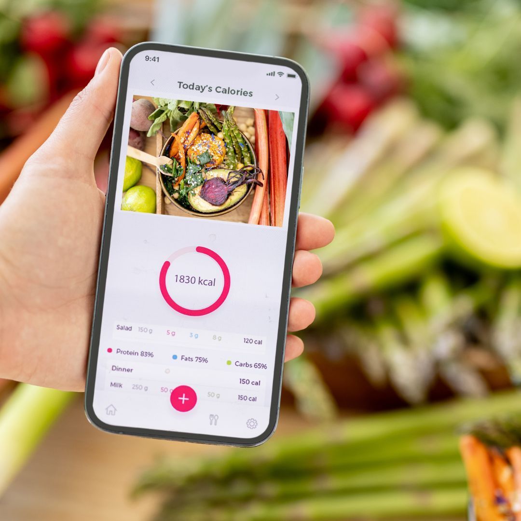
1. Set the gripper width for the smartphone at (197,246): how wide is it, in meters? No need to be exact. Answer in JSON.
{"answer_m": 0.07}
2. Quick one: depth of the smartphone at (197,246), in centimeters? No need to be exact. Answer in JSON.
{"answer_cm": 33}
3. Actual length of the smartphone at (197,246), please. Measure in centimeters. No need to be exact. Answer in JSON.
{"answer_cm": 15}
